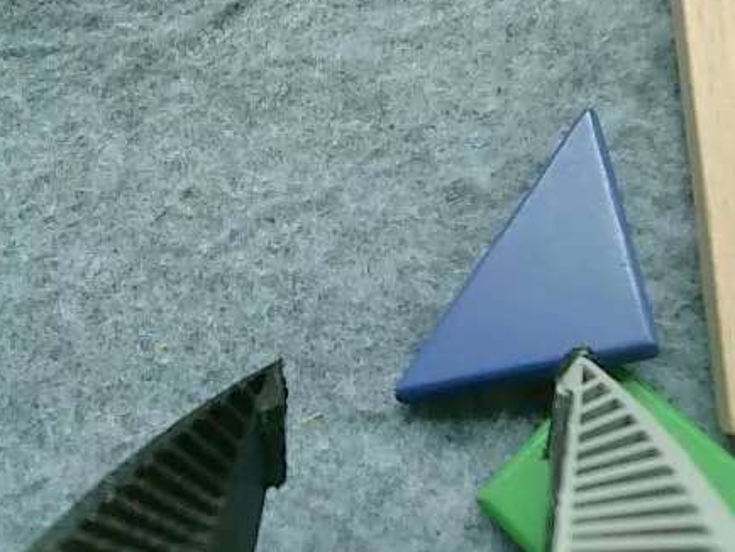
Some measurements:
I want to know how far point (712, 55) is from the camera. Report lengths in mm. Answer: Roughly 142 millimetres.
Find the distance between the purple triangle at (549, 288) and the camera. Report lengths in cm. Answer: 13.7 centimetres or so.
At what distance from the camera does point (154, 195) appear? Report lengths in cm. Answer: I'd say 16.9 centimetres.
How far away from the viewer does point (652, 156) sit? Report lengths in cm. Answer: Roughly 15.0 centimetres.
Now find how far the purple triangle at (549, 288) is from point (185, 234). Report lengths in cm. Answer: My estimate is 7.8 centimetres.
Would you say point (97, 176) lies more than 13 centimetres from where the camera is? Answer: Yes
